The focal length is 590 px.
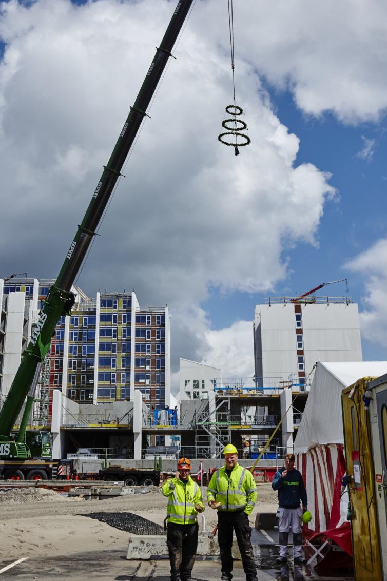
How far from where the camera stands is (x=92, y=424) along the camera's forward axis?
5983 centimetres

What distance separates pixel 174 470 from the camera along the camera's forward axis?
39092 mm

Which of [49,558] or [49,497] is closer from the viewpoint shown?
[49,558]

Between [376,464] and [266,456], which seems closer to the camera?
[376,464]

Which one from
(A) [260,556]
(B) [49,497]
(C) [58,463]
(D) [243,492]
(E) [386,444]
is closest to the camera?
(E) [386,444]

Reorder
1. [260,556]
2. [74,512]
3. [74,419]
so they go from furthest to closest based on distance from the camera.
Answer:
[74,419] > [74,512] > [260,556]

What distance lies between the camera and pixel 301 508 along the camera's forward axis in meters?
10.5

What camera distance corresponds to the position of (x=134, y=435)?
5780 centimetres

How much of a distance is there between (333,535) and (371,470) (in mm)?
2846

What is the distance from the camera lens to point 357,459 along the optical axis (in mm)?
6567

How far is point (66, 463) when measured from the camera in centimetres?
3676

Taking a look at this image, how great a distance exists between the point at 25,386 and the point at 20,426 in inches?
187

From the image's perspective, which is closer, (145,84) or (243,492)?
(243,492)

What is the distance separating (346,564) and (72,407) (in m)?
58.4

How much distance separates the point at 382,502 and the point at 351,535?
1601mm

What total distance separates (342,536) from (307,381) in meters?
37.3

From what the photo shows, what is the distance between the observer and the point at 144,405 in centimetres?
6645

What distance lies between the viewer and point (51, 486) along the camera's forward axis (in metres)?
29.8

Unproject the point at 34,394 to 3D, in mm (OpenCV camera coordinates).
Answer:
(-8282, 5414, 30723)

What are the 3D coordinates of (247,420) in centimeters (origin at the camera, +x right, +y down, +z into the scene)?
(580, 1406, 6536)

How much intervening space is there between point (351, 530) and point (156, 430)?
54028 millimetres

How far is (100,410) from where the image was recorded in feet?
224

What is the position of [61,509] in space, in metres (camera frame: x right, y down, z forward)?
(-4.62, 7.67, 20.95)
